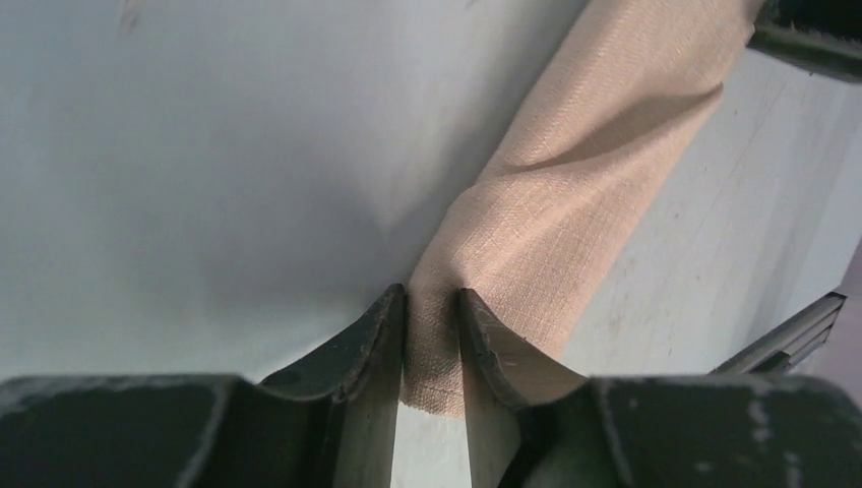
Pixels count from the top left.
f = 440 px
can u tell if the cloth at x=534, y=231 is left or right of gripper Right
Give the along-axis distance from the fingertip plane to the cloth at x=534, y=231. ~2.2 centimeters
